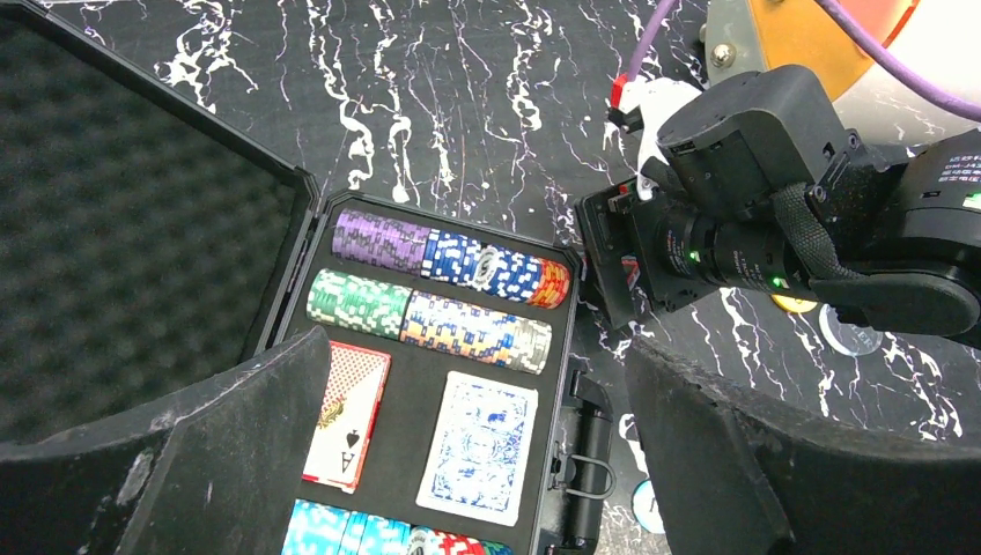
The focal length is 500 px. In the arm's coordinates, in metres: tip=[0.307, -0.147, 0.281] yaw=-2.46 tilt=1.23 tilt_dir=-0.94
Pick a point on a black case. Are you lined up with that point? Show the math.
Black case: at (209, 220)
Spot straight below the gripper: (433, 412)
Error right in the image ≈ -0.161 m
Error up in the image ≈ 0.124 m
Image right, in the arm's axes = (cos(yaw), sin(yaw)) = (cos(-2.46), sin(-2.46)) = (-0.777, -0.630)
Image up, in the arm's axes = (-sin(yaw), cos(yaw)) = (0.630, -0.777)
Move = error right × image right + error up × image up = -0.161 × (-0.777, -0.630) + 0.124 × (0.630, -0.777) = (0.203, 0.005) m
Target = tip + move = (0.307, -0.147) + (0.203, 0.005) = (0.510, -0.142) m
Length of the move = √(0.203² + 0.005²) = 0.203 m
Lined up (within 0.02 m)? 0.203 ≥ 0.02, so no
